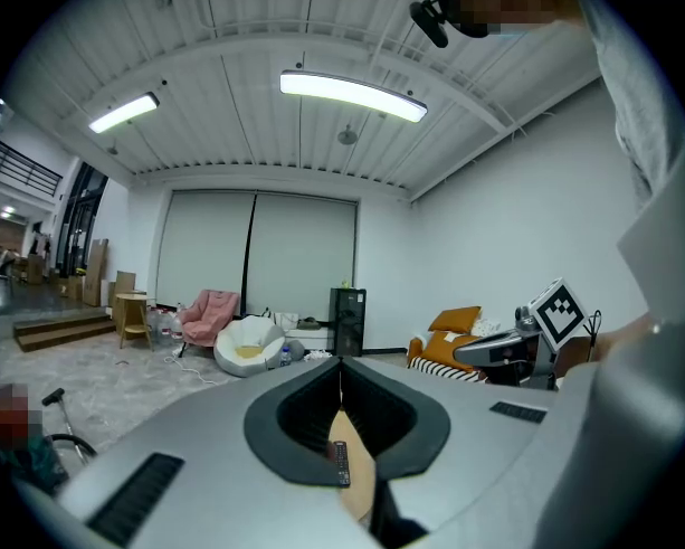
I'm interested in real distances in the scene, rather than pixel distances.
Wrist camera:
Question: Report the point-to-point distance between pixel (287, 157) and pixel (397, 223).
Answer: roughly 2.08 m

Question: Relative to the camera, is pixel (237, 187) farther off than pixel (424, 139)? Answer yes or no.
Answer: yes

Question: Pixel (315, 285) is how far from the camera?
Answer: It's 2.65 m away.

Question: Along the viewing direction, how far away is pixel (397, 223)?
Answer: Maybe 2.84 m.

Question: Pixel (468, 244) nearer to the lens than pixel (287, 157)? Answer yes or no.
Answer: yes

